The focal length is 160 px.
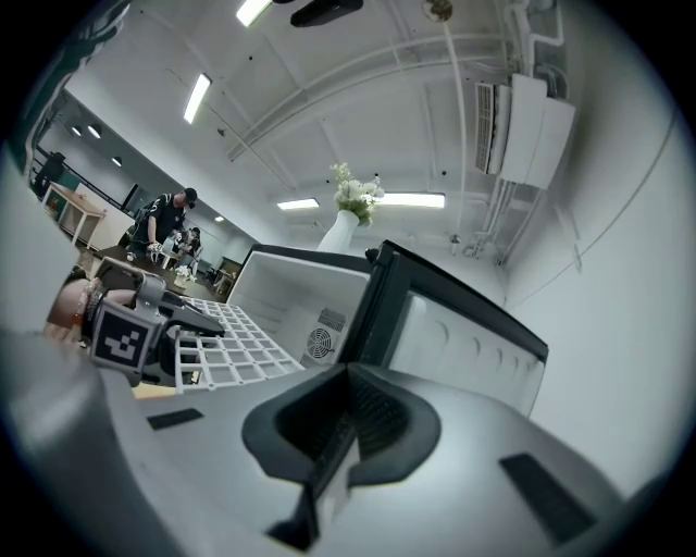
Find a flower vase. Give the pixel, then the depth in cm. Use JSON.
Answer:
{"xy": [351, 207], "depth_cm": 51.7}

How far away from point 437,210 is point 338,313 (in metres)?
2.751

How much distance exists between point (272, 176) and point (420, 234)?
138.76 inches

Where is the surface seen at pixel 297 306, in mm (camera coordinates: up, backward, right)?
(-83, -530, -175)

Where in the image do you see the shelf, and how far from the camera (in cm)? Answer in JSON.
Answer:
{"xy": [239, 339], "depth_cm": 22.1}

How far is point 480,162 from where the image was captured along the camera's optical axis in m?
1.182

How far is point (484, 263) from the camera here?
2.610m

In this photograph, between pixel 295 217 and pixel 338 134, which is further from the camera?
pixel 295 217

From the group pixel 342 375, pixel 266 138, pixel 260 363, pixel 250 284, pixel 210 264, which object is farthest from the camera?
pixel 210 264

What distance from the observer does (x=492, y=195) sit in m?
1.600

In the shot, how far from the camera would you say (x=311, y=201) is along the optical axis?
2.866 m

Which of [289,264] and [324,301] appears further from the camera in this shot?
[324,301]

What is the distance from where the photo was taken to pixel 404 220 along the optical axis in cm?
294.2

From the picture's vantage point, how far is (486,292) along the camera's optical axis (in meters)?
2.425

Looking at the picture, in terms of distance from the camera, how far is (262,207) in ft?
13.301

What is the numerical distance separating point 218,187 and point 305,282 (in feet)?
15.029

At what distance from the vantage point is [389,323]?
13.7 cm

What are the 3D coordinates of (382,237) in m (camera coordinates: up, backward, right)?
(0.987, -3.591, 0.728)

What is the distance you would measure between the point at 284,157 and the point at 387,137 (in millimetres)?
2113
